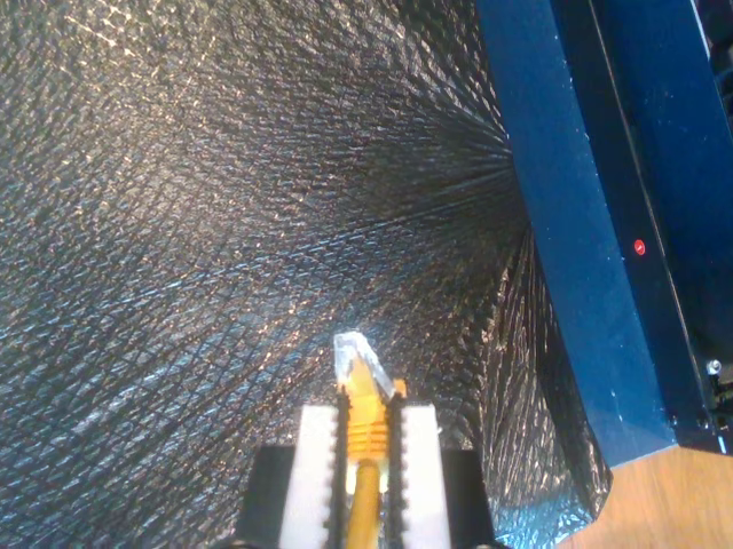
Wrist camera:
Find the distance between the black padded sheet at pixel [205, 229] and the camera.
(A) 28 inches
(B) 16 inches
(B)
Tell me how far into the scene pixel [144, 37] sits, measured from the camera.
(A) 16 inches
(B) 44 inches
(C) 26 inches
(A)
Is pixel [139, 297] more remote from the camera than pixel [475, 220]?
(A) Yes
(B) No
(B)
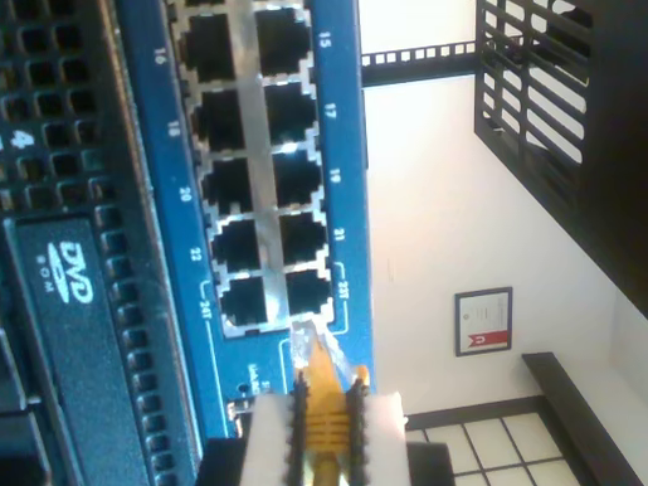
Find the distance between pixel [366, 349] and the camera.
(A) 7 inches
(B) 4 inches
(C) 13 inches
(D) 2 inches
(A)
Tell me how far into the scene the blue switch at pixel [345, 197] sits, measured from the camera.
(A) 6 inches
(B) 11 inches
(A)
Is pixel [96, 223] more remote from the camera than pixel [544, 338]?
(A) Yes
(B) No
(B)
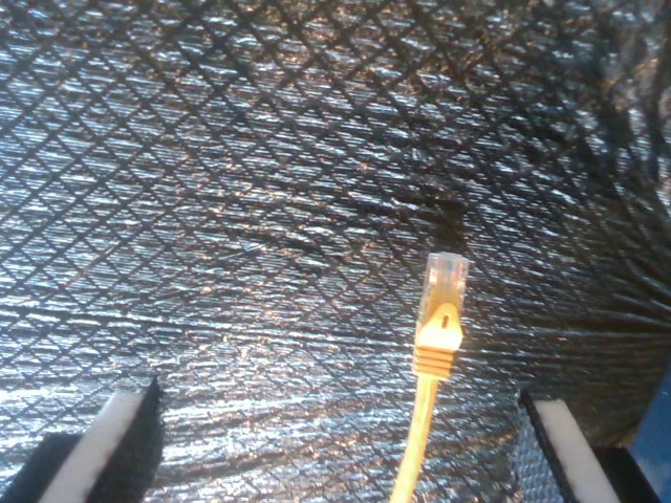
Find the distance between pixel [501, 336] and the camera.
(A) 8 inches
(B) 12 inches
(A)
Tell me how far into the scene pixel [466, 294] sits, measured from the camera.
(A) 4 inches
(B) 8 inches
(B)
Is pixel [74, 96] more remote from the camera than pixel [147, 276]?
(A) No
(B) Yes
(A)
